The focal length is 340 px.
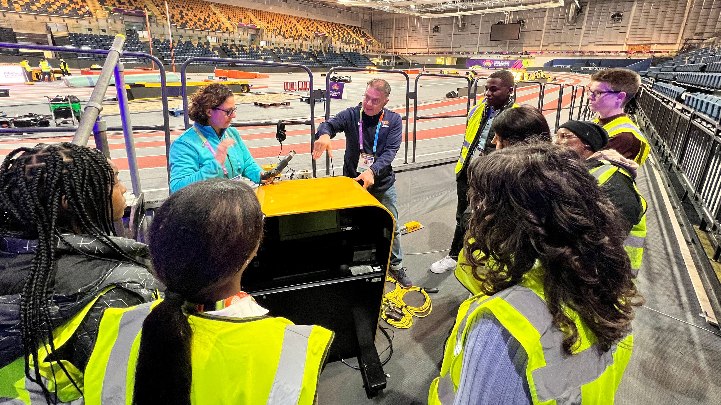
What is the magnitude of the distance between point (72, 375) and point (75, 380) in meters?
0.02

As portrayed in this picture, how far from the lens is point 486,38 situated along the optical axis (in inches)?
1443

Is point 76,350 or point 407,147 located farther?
point 407,147

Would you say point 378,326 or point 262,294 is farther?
point 378,326

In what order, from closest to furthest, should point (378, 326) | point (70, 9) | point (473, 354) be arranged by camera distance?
point (473, 354), point (378, 326), point (70, 9)

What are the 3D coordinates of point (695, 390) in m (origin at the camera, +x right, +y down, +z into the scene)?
(1.85, 1.04, 1.88)

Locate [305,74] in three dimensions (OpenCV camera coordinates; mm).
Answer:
(-3916, -9049, 24016)

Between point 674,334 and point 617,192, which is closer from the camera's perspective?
point 617,192

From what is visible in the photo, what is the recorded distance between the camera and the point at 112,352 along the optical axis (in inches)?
29.7

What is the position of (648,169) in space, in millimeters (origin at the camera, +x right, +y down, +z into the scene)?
(4948, -567, 5852)

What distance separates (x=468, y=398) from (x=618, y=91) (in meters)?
2.31

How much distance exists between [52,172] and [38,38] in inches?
1033

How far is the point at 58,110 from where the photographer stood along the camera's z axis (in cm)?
578

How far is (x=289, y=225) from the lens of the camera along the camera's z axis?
1.68 m

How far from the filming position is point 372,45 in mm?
42594

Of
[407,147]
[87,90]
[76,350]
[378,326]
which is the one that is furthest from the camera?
[87,90]

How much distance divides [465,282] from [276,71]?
2645 cm

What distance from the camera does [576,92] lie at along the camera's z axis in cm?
1459

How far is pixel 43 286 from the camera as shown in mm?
897

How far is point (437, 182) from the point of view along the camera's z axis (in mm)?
5027

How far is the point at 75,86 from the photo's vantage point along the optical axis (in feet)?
38.1

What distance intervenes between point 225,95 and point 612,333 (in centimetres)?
223

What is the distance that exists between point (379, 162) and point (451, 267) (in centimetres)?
117
